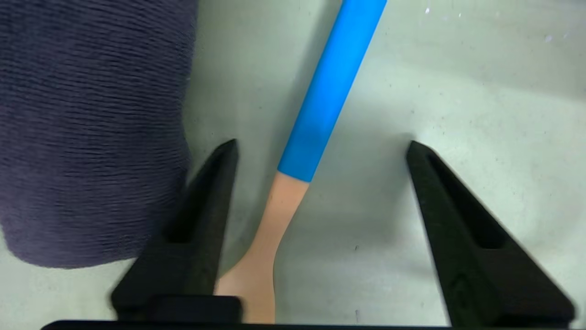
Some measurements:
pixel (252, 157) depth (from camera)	4.7 inches
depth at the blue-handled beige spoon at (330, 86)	4.1 inches
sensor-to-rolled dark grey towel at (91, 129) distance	3.2 inches
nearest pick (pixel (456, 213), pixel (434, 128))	pixel (456, 213)
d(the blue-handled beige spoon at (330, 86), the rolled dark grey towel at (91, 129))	2.9 inches
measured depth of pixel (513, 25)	4.5 inches
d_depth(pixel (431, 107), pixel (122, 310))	2.1 inches
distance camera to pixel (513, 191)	4.9 inches
